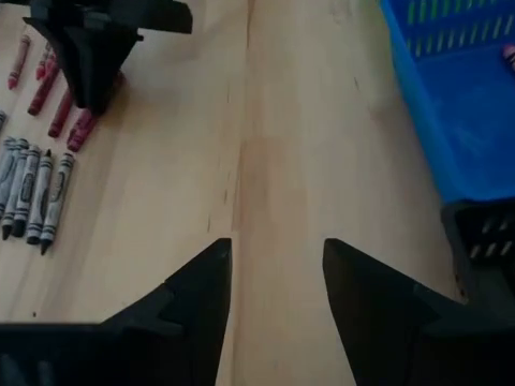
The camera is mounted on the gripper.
Please give the horizontal and the vertical move that line up the jaws with the blue tray @ (501, 156).
A. left by 0.134 metres and up by 0.009 metres
B. right by 0.134 metres and up by 0.009 metres

B

Is the grey crayon @ (33, 229) beyond where the jaws end up after a 0.058 metres advance along their pointing direction?
A. Yes
B. No

A

What depth would a depth sensor at the camera report for the blue tray @ (501, 156)?
A. 0.199 metres
B. 0.353 metres
C. 0.064 metres
D. 0.113 metres

A

Do we move right or left to line up with the grey crayon @ (33, 229)?
A. right
B. left

B

